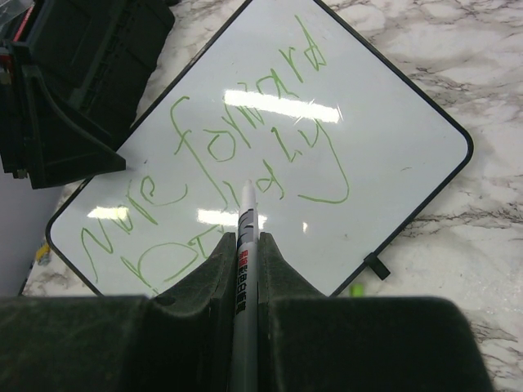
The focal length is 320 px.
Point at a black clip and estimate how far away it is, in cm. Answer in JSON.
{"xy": [374, 265], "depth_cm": 34.5}
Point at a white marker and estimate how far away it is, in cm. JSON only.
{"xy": [246, 213], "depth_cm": 15.9}
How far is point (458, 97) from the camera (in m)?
0.387
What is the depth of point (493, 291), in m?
0.317
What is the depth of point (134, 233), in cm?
38.3
